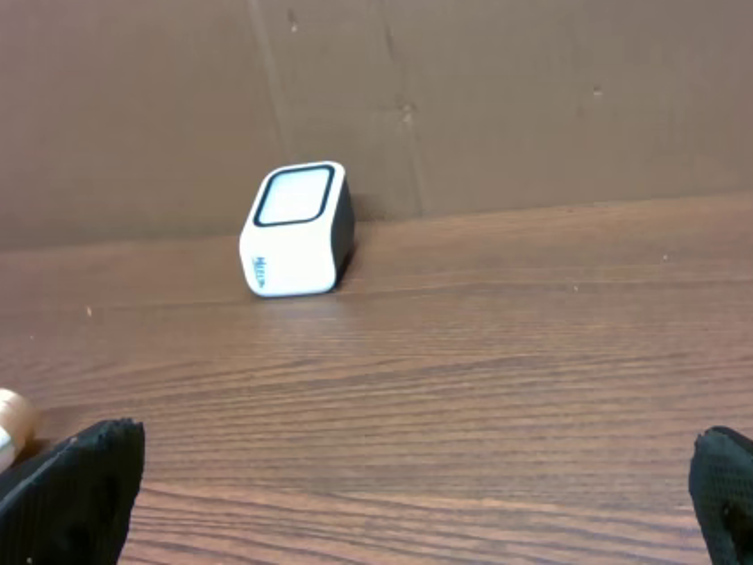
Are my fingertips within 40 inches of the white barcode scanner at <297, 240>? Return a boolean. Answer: True
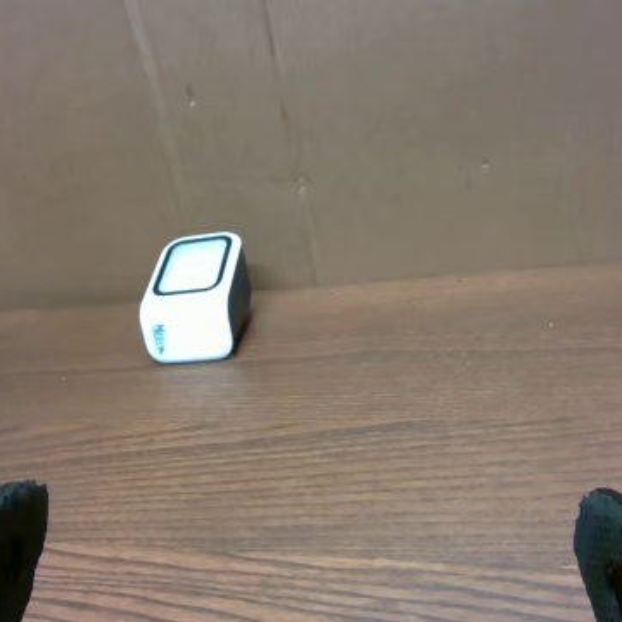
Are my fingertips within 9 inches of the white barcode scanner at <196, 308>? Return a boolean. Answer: False
